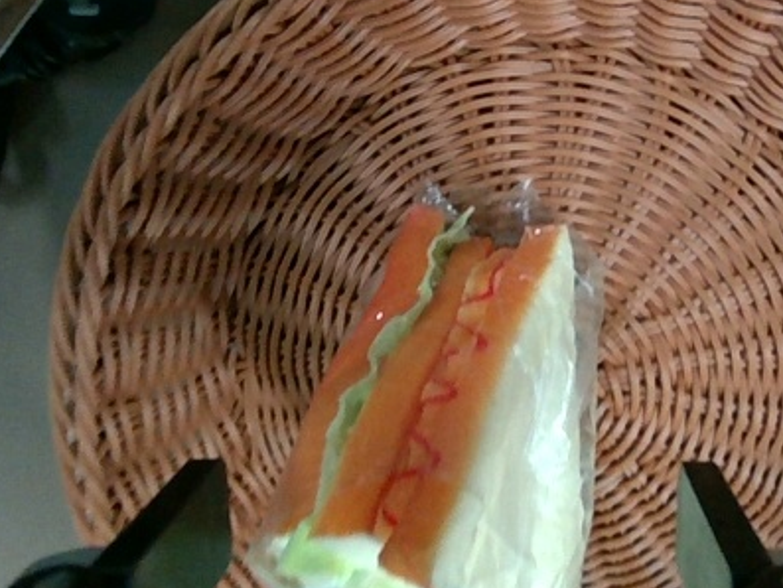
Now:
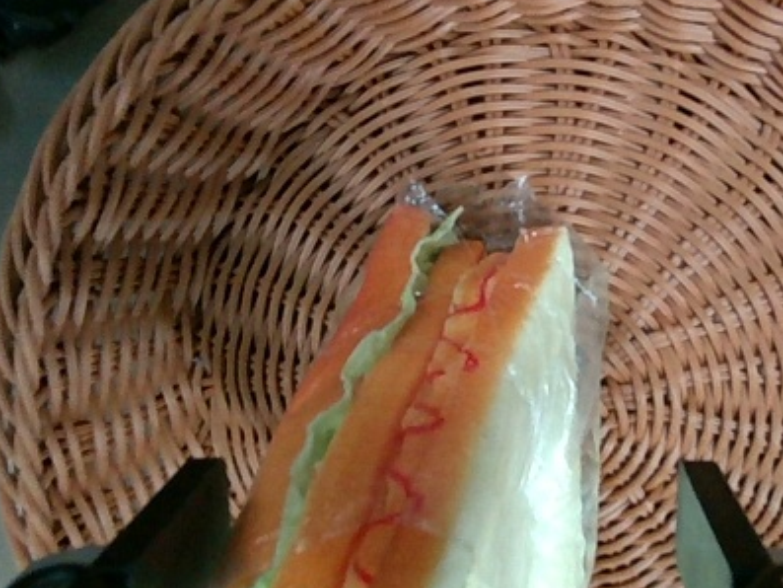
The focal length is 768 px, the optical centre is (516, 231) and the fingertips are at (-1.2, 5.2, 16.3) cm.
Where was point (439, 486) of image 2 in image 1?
[454, 446]
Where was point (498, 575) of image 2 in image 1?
[504, 525]
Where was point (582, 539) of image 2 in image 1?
[580, 507]
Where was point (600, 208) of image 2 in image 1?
[598, 207]
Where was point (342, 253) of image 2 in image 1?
[364, 248]
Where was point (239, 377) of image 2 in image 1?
[270, 361]
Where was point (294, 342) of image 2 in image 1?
[321, 329]
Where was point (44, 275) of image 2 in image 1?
[102, 267]
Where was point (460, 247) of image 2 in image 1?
[471, 243]
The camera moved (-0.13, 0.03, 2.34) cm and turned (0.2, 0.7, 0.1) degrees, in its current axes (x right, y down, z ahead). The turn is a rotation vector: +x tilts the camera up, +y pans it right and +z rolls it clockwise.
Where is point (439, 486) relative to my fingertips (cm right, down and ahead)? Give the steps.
Match in image 1: (454, 446)
Lens distortion: small
Corrected for the turn = (454, 446) rotated by (-0.2, -0.7, -0.1) degrees = (445, 449)
Shift in y = 449 − 486 = -37 px
Pixels from centre = 449 − 231 = 218 px
Depth = (focal length × move down − pixels from centre × move ahead) ÷ shift = (768 × 0.03 − 218 × 2.34) ÷ (-37) = (23.04 − 510.12) ÷ (-37) = -487.08 ÷ (-37) = 13.2 cm
Right of the camera = (x − centre x) × depth ÷ focal length = (439 − 516) × 13.2 ÷ 768 = -1.3 cm
Down from the camera = (y − centre y) × depth ÷ focal length = (486 − 231) × 13.2 ÷ 768 = 4.4 cm
Offset = (right, down, depth) − fingertips = (-1.3, 4.4, 13.2) − (-1.2, 5.2, 16.3) = (-0.1, -0.8, -3.1) cm
Would the fingertips close on that exact spot? maybe
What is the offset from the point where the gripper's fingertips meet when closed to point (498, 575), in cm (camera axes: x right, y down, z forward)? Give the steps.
Match in image 1: (504, 525)
Lens distortion: small
Corrected for the turn = (504, 525) rotated by (-0.2, -0.7, -0.1) degrees = (495, 528)
Shift in y = 528 − 575 = -47 px
Pixels from centre = 528 − 231 = 297 px
Depth = (focal length × move down − pixels from centre × move ahead) ÷ shift = (768 × 0.03 − 297 × 2.34) ÷ (-47) = (23.04 − 694.98) ÷ (-47) = -671.94 ÷ (-47) = 14.3 cm
Right of the camera = (x − centre x) × depth ÷ focal length = (498 − 516) × 14.3 ÷ 768 = -0.3 cm
Down from the camera = (y − centre y) × depth ÷ focal length = (575 − 231) × 14.3 ÷ 768 = 6.4 cm
Offset = (right, down, depth) − fingertips = (-0.3, 6.4, 14.3) − (-1.2, 5.2, 16.3) = (0.9, 1.2, -2.0) cm
Would the fingertips close on that exact spot? yes
